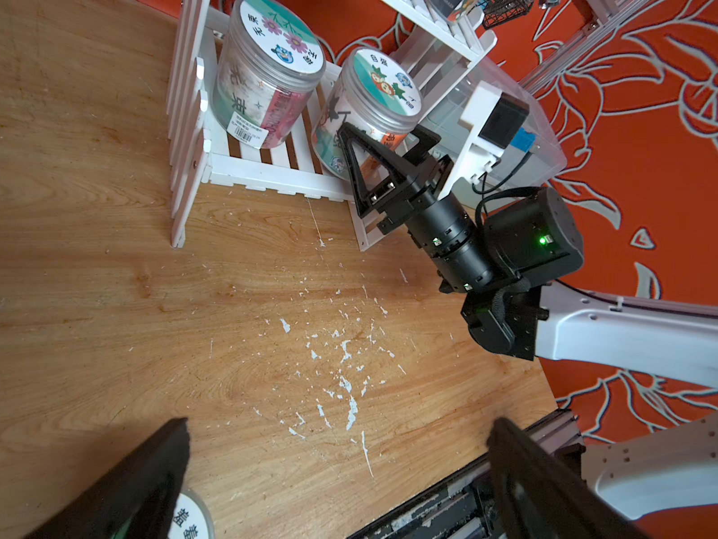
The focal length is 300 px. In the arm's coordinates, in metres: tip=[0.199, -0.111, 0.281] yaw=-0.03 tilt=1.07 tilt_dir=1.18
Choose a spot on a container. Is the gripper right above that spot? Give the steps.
Container: at (272, 59)
Spot straight below the gripper: (185, 435)
Error right in the image: about -0.024 m, after correcting for the viewing angle (in raw pixels, the point is right of the landing spot)
Error up in the image: about 0.243 m
Image right, in the arm's axes = (cos(yaw), sin(yaw)) = (cos(-0.03), sin(-0.03)) = (1.000, -0.030)
Image up, in the arm's axes = (-sin(yaw), cos(yaw)) = (0.030, 1.000)
Move = error right * image right + error up * image up = -0.024 * (1.000, -0.030) + 0.243 * (0.030, 1.000) = (-0.017, 0.244) m
New position = tip + move = (0.199, -0.111) + (-0.017, 0.244) = (0.182, 0.133) m
Length of the move = sqrt((-0.017)^2 + 0.244^2) = 0.245 m
Lined up (within 0.02 m)? 0.245 >= 0.02, so no
